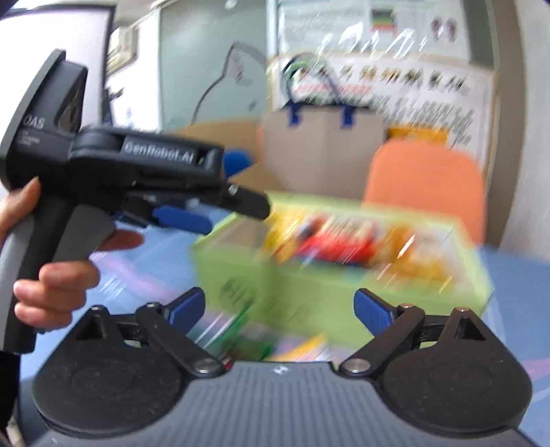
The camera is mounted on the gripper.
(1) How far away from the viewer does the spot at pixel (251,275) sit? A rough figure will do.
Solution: ~0.23 metres.
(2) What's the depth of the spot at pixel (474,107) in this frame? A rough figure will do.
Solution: ~0.69 metres.
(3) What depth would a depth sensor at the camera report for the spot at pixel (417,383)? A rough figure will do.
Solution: ~0.04 metres.
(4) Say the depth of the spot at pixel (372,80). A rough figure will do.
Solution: ~0.84 metres.
